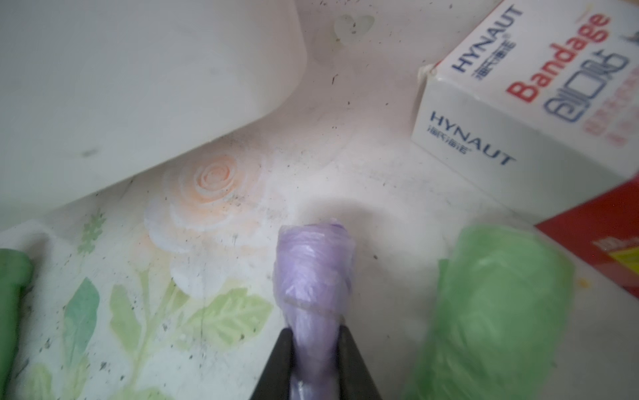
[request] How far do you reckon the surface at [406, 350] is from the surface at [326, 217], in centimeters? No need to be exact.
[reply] Around 7 cm
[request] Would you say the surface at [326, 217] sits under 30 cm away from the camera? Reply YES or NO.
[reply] YES
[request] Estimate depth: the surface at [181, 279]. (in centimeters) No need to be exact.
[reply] Around 14 cm
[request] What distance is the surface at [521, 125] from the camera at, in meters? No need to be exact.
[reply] Around 0.08 m
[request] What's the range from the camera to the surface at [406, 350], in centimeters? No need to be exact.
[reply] Around 10 cm
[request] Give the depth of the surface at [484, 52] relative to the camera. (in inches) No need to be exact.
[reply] Around 4 in
